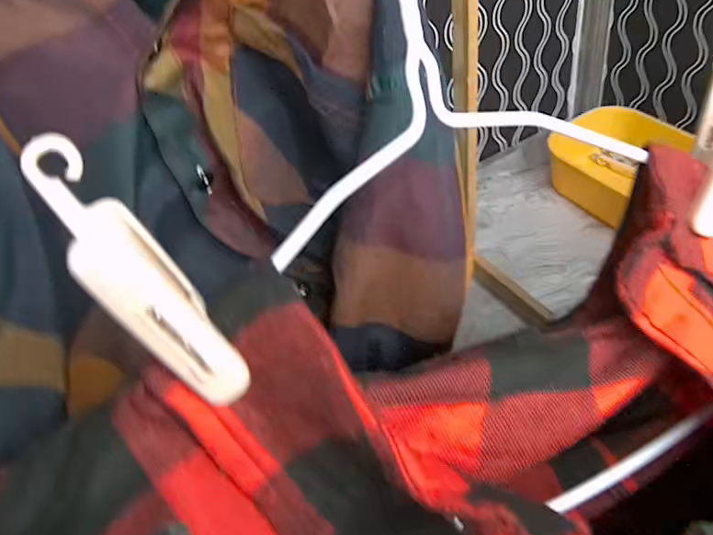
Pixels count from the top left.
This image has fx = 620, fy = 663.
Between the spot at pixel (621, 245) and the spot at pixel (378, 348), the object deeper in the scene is the spot at pixel (378, 348).
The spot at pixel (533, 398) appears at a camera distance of 20 centimeters.
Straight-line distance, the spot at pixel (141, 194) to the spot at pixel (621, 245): 27 centimeters.
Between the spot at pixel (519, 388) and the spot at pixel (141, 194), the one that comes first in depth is the spot at pixel (519, 388).
